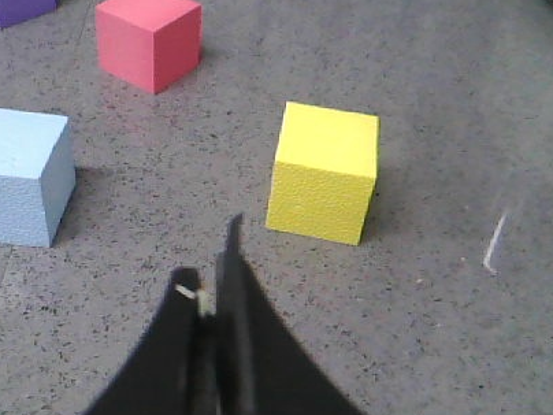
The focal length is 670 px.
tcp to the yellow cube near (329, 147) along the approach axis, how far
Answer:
28.4 centimetres
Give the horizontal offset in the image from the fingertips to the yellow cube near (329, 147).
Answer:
7.3 centimetres right
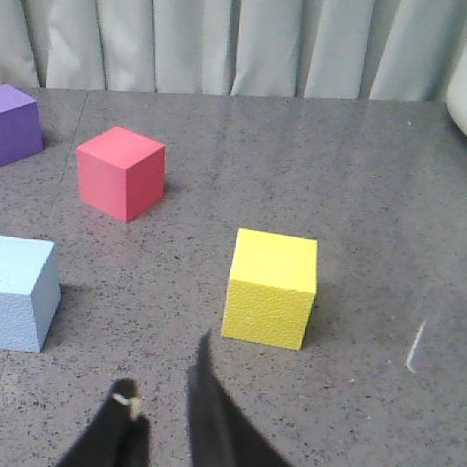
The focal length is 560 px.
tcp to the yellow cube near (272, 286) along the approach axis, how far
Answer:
26.3 centimetres
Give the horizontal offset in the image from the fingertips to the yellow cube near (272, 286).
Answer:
7.6 centimetres right
